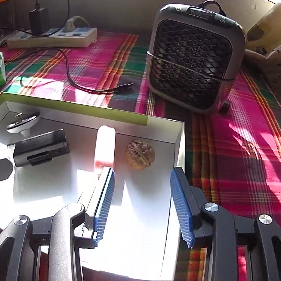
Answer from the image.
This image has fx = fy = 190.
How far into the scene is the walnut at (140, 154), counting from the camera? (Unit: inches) 6.7 in
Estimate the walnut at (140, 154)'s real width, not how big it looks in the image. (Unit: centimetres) 2.8 cm
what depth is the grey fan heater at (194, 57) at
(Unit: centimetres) 19.7 cm
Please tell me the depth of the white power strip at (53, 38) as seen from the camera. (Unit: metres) 0.366 m
